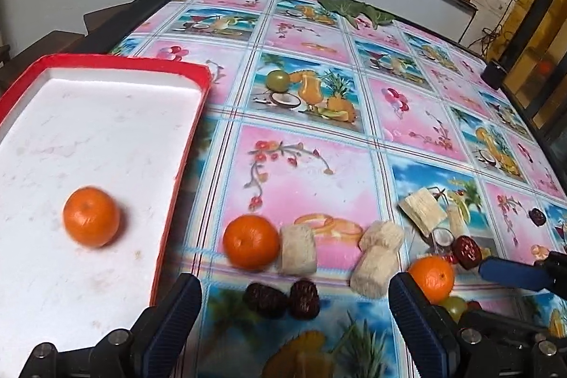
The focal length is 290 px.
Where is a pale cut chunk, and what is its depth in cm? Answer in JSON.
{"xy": [297, 249], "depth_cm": 17.0}
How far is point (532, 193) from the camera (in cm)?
33.8
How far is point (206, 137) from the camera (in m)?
0.241
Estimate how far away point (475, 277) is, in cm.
22.3
